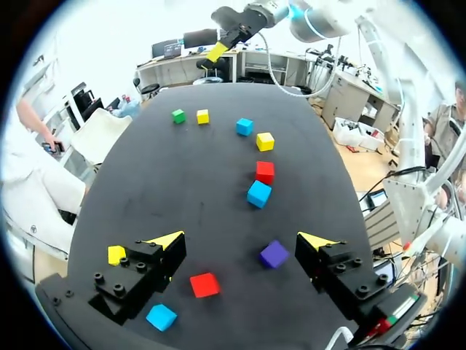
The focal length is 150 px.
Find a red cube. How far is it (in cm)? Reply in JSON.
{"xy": [264, 168], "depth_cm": 27.6}
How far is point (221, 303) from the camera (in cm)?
16.5
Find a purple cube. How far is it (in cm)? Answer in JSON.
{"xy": [274, 255], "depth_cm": 18.6}
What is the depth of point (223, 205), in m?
0.26
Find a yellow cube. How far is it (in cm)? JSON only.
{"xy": [266, 141], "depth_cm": 32.2}
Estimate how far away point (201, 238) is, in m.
0.23
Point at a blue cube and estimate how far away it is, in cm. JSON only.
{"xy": [259, 192], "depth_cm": 24.5}
